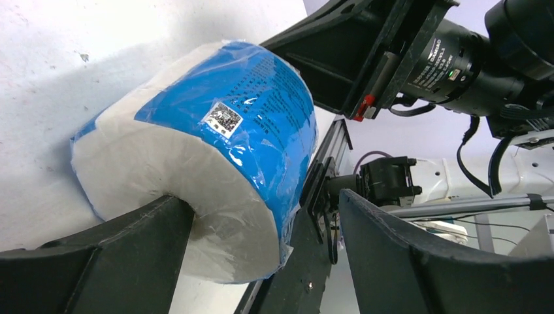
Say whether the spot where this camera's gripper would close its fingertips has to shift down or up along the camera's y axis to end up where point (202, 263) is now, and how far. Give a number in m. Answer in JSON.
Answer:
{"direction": "down", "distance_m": 0.036}

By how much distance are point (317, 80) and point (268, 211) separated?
11.7 cm

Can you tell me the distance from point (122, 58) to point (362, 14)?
6.15 inches

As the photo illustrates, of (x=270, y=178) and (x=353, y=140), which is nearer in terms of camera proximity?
(x=270, y=178)

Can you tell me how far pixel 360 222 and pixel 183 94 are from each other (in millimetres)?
86

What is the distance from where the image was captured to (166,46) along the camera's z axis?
225 millimetres

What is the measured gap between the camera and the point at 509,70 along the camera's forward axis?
20.1 centimetres

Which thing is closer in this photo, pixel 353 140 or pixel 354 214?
pixel 354 214

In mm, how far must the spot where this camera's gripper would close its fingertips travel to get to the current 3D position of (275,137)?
39

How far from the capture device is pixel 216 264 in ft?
0.47

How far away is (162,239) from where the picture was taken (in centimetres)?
10.8

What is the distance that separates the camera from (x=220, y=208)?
11.8 cm

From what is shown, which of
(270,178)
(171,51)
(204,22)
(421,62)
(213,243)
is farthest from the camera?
(204,22)

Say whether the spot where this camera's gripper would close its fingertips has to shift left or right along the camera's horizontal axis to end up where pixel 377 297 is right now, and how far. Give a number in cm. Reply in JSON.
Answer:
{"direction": "right", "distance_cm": 3.9}

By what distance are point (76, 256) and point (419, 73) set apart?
206 millimetres

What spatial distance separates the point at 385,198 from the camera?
1.441ft

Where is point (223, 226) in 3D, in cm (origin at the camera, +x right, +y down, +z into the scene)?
(-2.3, 2.9, 12.4)

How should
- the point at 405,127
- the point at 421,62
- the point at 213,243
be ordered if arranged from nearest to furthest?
the point at 213,243
the point at 421,62
the point at 405,127

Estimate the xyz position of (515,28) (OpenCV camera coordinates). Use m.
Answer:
(0.151, -0.083, 0.176)

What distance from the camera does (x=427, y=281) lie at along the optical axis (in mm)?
62

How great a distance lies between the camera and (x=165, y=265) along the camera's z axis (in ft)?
0.37

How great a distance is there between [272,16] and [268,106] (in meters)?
0.38

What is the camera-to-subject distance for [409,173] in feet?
1.44

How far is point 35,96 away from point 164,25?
121 millimetres

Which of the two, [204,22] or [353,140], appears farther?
[353,140]

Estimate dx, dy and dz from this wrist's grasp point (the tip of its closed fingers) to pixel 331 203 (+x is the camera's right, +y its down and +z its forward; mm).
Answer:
(105, 58, 353)

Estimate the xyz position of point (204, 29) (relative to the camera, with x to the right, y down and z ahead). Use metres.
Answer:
(-0.070, -0.128, 0.274)
